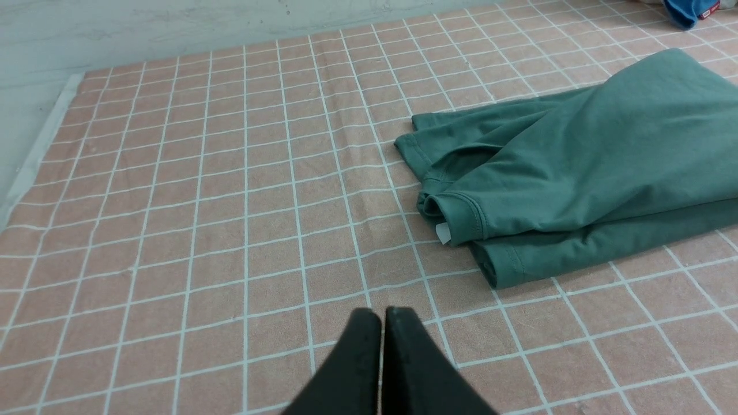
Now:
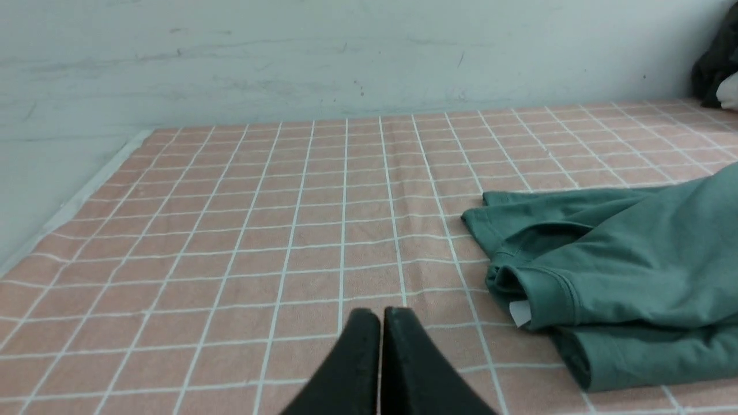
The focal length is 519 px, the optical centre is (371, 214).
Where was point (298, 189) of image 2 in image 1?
[243, 128]
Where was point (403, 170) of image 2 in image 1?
[339, 97]
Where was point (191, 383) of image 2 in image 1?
[188, 325]
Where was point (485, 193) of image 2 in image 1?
[414, 116]
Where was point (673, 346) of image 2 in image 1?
[558, 247]
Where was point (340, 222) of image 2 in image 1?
[288, 160]
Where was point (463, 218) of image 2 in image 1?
[396, 144]
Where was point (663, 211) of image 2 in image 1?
[559, 125]
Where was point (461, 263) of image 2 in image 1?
[397, 189]
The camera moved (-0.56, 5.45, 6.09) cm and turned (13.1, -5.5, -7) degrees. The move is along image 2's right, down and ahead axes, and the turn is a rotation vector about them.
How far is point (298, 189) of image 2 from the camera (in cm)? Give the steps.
In image 1: (243, 128)
Lens distortion: small
With the camera's turn undone = (243, 128) rotated by (-13.1, 5.5, 7) degrees = (300, 236)
Disparity in y = 236 - 189 = 47 px
Pixels from centre = 236 - 214 = 22 px
Depth = (focal length * move down - pixels from centre * move ahead) / disparity = (519 * 5.45 - 22 * 6.09) / 47 = (2828.55 - 133.98) / 47 = 2694.57 / 47 = 57.3 cm
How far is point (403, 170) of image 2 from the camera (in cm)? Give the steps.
In image 1: (339, 97)
Lens distortion: small
With the camera's turn undone = (339, 97) rotated by (-13.1, 5.5, 7) degrees = (396, 217)
Disparity in y = 217 - 170 = 47 px
Pixels from centre = 217 - 214 = 3 px
Depth = (focal length * move down - pixels from centre * move ahead) / disparity = (519 * 5.45 - 3 * 6.09) / 47 = (2828.55 - 18.27) / 47 = 2810.28 / 47 = 59.8 cm
